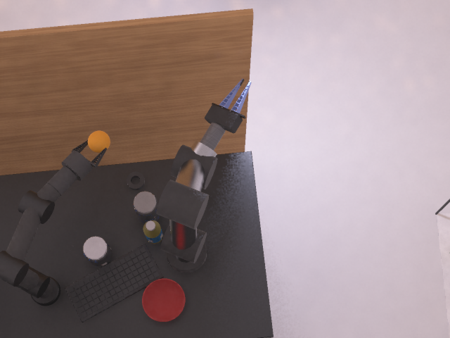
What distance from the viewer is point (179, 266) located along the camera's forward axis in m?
2.518

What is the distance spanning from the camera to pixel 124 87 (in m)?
2.556

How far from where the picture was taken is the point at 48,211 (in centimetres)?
223.1

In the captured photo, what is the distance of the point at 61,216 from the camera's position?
2.609 m

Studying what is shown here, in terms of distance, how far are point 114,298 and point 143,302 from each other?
0.322 ft

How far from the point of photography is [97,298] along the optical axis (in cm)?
250.4

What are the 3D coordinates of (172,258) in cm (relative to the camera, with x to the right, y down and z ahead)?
(-17.3, 29.6, 252.7)

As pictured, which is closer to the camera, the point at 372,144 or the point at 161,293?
the point at 161,293

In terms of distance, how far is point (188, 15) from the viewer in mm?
2179

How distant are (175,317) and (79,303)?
321 mm

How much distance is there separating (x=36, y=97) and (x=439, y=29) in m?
1.984

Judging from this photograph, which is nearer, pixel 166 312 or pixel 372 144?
pixel 166 312

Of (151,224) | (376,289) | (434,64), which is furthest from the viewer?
(434,64)

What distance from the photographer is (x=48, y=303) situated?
2487 millimetres

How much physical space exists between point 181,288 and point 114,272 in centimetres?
22.8

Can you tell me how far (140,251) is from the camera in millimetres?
2556

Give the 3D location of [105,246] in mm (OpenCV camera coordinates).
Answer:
(-387, 251, 2469)
